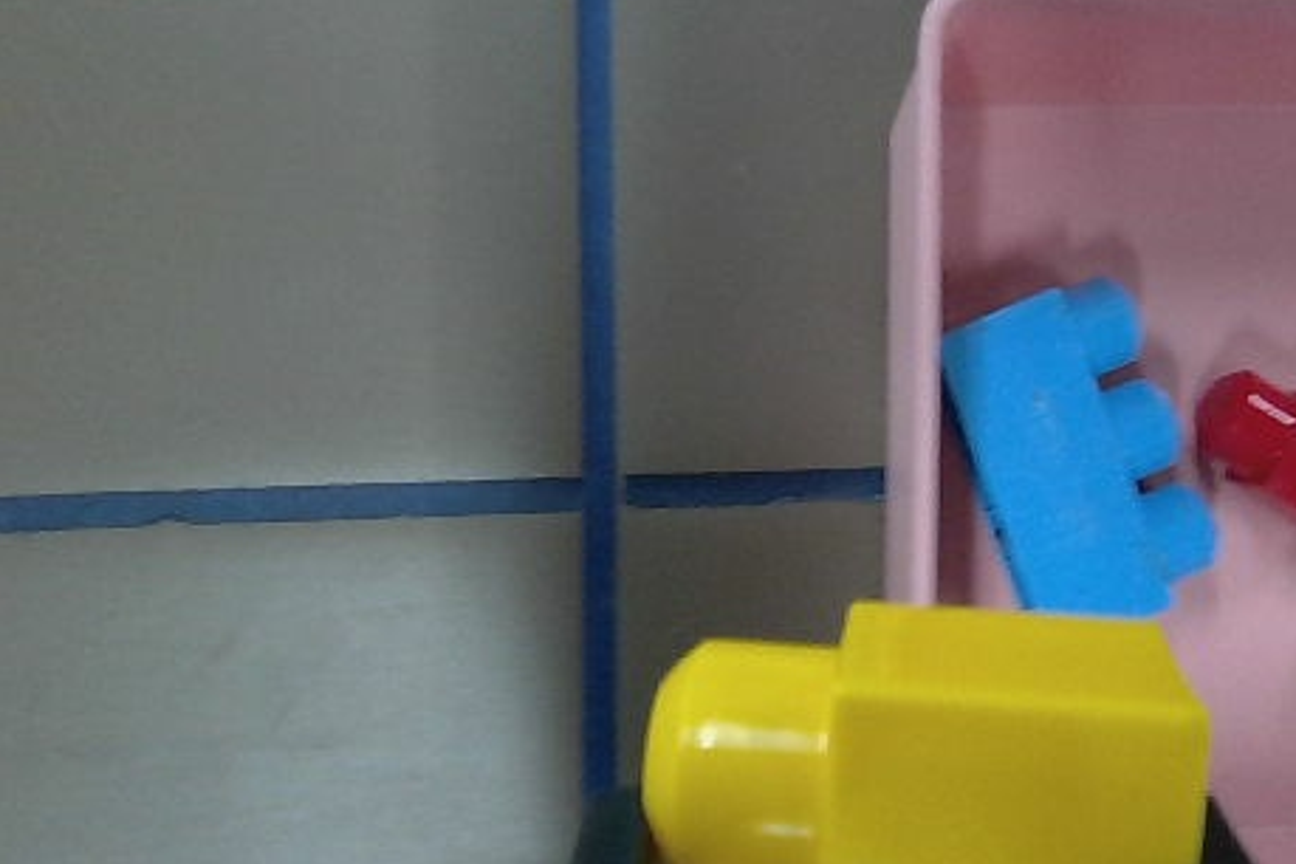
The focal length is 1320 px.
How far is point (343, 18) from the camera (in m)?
0.361
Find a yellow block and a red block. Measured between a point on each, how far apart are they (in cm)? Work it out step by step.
Yellow block: at (972, 780), depth ~ 13.6 cm
Red block: at (1294, 444), depth ~ 36.1 cm
Offset in the image plane ~ 11.4 cm
Depth offset = 36.1 - 13.6 = 22.5 cm
Distance = sqrt(offset in the image plane**2 + depth offset**2) = sqrt(11.4**2 + 22.5**2) = 25.2 cm
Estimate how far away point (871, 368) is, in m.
0.385
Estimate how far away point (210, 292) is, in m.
0.366
